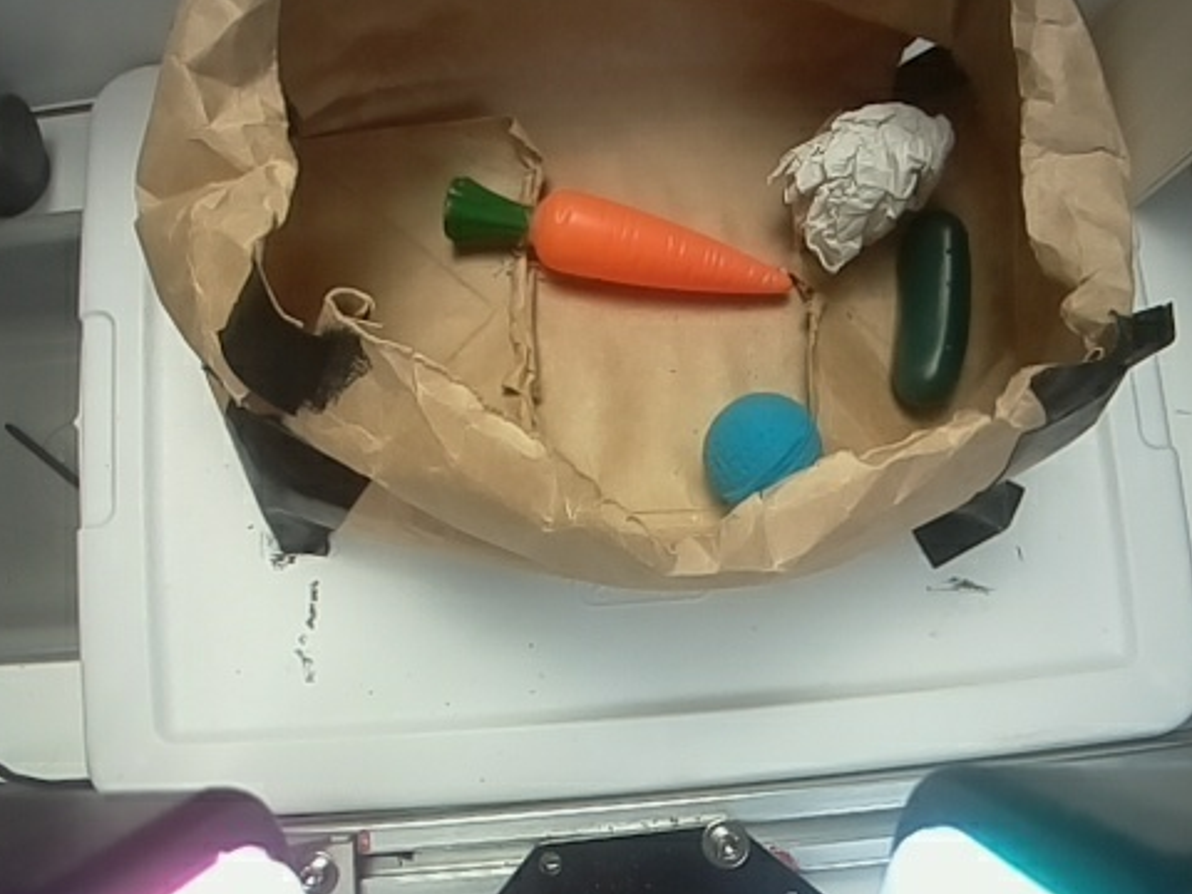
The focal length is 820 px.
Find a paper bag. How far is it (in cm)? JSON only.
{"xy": [207, 162], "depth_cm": 19.8}
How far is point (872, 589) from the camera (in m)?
0.294
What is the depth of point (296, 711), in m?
0.284
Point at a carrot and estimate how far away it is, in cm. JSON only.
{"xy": [639, 242], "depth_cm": 28.5}
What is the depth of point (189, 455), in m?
0.291
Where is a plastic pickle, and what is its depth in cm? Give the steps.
Position in the image: (930, 311)
Opposite edges: (897, 312), (969, 315)
Apparent span = sqrt((969 - 897)**2 + (315 - 312)**2) = 72 px
Real span ~ 2.4 cm
Distance = focal length * real span / apparent span = 820 * 2.4 / 72 = 27.3 cm
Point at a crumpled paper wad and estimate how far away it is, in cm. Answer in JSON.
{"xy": [865, 182], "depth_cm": 25.8}
